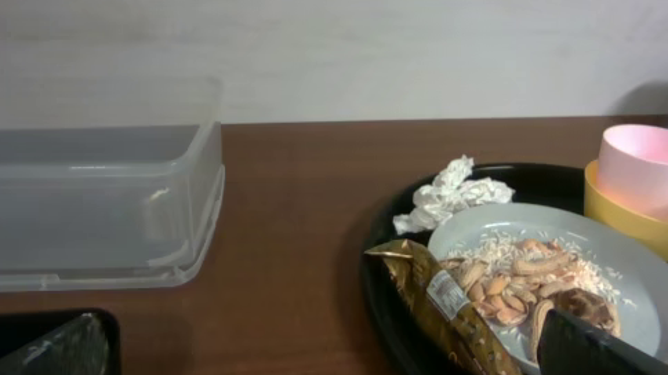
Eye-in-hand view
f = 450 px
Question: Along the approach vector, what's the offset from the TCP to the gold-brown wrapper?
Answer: Close to 0.137 metres.

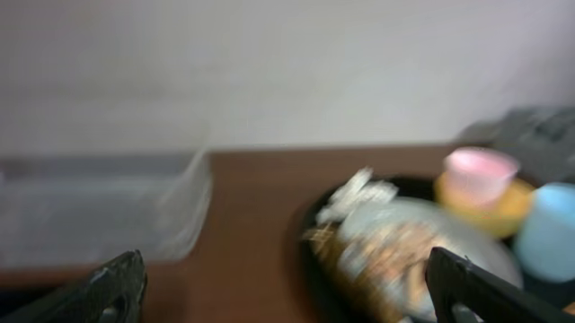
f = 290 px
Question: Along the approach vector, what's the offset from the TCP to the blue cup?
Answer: Close to 0.172 metres.

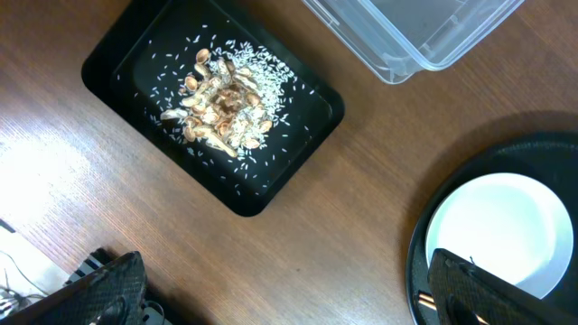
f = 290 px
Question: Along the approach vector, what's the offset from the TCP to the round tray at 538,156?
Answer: Close to 0.273 metres.

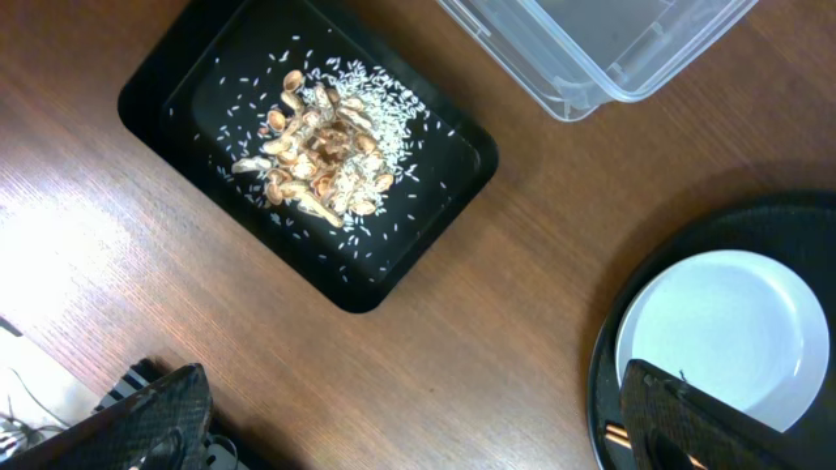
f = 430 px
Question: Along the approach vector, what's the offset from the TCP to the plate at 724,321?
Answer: Close to 0.241 metres.

